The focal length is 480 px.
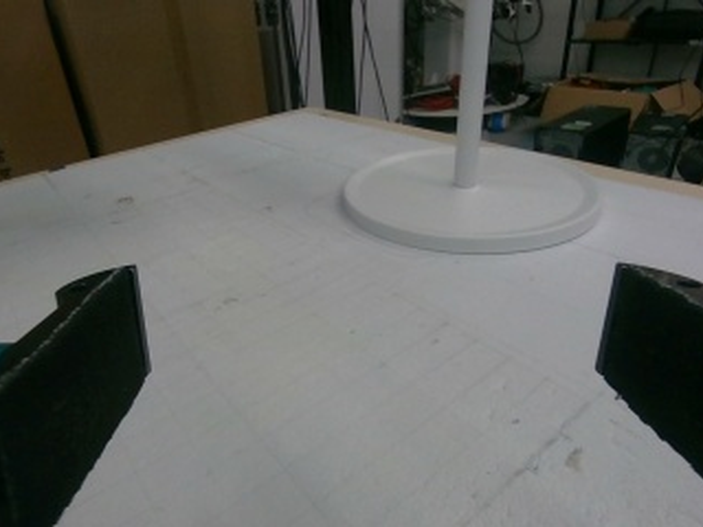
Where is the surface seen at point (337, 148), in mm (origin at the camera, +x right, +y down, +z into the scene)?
(-18, -138, 570)

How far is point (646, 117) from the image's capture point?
1756mm

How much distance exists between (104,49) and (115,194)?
137.9cm

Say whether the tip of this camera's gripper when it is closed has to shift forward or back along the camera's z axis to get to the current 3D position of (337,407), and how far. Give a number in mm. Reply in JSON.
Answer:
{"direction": "forward", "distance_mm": 99}

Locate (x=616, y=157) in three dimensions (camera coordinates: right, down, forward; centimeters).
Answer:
(93.2, -37.8, 174.7)

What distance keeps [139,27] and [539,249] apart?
171.8cm

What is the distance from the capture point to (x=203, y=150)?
60.4 cm

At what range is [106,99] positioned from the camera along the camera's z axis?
1.600m

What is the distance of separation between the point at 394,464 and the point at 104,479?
0.375ft

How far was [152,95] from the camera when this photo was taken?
1.686 meters

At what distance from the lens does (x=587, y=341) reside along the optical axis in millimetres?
243

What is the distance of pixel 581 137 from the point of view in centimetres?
157.7

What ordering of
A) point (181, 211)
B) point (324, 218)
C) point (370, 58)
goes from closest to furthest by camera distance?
point (324, 218)
point (181, 211)
point (370, 58)

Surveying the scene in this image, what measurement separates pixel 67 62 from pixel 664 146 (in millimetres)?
2004

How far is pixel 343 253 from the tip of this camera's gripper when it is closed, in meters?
0.225

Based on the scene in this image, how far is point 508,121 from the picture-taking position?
302.2cm

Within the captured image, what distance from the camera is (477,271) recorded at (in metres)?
0.308

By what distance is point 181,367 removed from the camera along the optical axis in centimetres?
23.9

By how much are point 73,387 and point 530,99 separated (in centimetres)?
339.0

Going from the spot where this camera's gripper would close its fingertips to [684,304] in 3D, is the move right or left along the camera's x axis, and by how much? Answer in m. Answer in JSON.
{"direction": "right", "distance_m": 0.051}

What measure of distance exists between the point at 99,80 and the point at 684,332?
6.099 feet

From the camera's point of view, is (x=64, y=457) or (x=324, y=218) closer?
(x=64, y=457)

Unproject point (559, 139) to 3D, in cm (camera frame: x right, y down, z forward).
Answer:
(68.8, -41.5, 163.6)

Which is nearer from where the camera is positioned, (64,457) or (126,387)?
(64,457)

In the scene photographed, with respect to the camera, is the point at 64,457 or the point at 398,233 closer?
the point at 64,457

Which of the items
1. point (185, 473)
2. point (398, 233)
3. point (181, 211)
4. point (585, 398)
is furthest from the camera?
point (181, 211)

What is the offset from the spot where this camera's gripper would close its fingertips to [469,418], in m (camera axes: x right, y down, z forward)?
(0.047, 0.058, 0.090)
